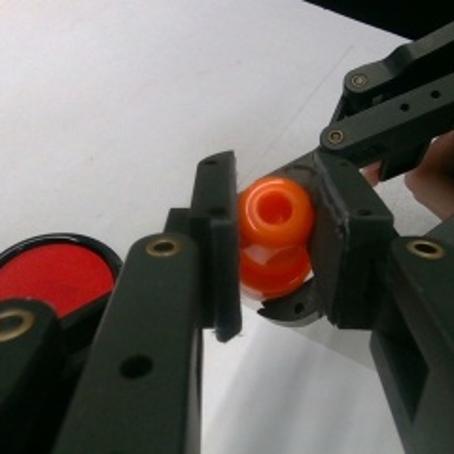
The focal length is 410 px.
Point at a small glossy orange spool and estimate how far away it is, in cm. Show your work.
Position in the image: (275, 212)
Endpoints: (276, 178), (276, 296)
Apparent span = 296 - 178 = 118 px
Actual span: about 3.0 cm
Distance = focal length * actual span / apparent span = 410 * 3.0 / 118 = 10.4 cm
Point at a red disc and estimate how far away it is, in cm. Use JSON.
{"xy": [59, 273], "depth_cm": 19.0}
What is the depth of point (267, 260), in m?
0.103
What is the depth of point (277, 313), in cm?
11.3
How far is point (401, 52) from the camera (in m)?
0.130
